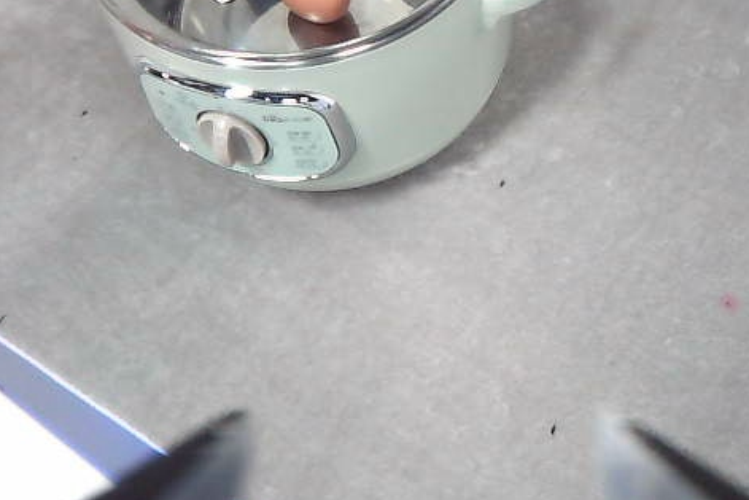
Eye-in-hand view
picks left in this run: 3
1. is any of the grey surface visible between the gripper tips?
Yes, the grey surface shows between them.
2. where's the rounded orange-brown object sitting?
It's in the electric cooker, near the front rim.
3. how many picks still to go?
3 picks
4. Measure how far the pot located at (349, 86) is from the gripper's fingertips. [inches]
10.7 inches
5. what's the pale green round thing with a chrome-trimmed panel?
It looks like a small electric cooking pot.
